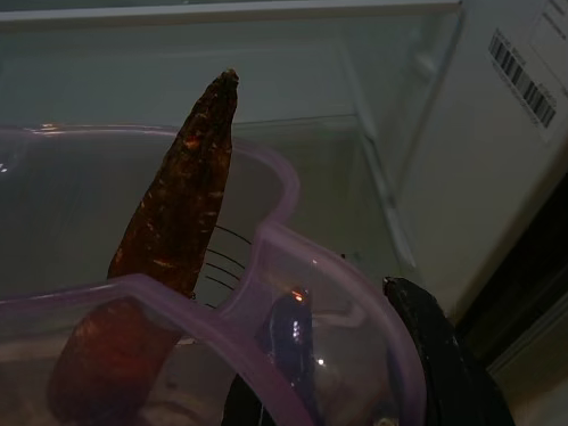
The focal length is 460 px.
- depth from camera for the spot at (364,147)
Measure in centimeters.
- Roughly 45.1 cm from the viewpoint.
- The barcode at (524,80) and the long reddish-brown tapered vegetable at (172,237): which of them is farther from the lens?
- That's the barcode.
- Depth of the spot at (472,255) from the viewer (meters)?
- 0.273 m from the camera.
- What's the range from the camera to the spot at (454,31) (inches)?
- Around 9.4 in.
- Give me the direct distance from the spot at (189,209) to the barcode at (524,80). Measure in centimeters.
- About 15.1 cm.
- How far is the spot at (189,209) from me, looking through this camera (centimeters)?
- I'd say 11.1 cm.
